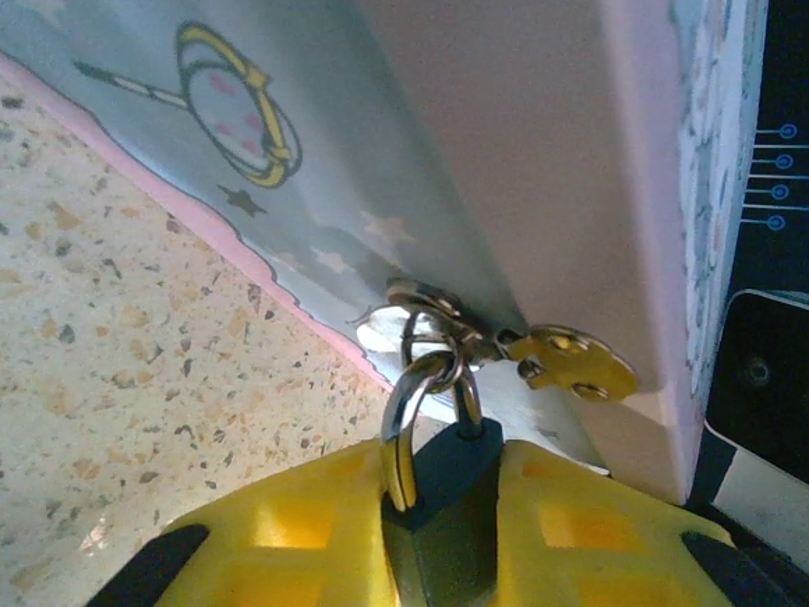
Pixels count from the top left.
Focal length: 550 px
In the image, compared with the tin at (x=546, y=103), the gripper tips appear lower.
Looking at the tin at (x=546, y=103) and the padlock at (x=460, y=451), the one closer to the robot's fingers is the padlock.
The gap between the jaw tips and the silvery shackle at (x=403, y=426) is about 25 mm.
